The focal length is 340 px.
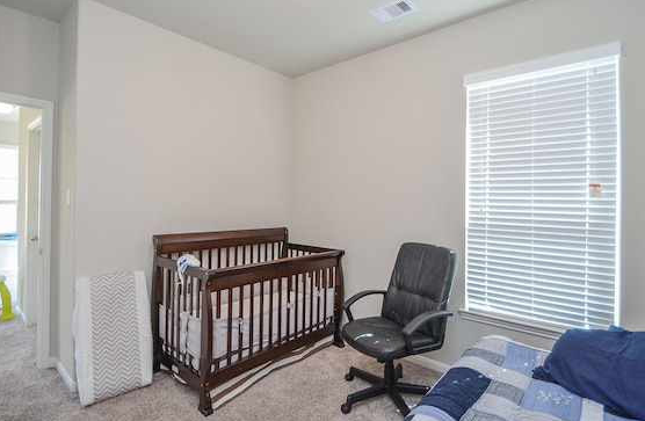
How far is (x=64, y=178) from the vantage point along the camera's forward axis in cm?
248

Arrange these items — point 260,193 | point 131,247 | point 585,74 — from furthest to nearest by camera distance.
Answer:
1. point 260,193
2. point 131,247
3. point 585,74

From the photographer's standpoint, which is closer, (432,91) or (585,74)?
(585,74)

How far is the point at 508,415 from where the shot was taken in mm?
1334

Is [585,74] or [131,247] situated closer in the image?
[585,74]

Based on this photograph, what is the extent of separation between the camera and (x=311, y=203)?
12.0 ft

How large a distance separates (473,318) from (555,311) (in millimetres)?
511

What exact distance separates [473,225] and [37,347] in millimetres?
3552

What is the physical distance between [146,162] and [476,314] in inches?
109

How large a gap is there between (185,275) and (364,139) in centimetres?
195

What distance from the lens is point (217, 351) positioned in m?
2.26

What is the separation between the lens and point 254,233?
336 centimetres

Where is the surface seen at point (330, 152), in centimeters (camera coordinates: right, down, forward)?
(7, -60, 348)

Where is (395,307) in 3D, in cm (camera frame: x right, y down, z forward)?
(53, 72, 256)

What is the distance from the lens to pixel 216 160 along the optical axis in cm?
313

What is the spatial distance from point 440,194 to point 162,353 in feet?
8.17

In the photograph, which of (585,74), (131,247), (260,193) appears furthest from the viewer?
(260,193)

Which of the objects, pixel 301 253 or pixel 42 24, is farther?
pixel 301 253

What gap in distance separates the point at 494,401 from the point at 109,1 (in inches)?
128

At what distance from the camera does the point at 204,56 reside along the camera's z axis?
299 cm

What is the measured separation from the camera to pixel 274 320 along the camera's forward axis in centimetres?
270

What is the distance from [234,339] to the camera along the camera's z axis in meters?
2.38

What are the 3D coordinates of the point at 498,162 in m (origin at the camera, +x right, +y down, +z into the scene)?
(1.26, -0.34, 2.48)
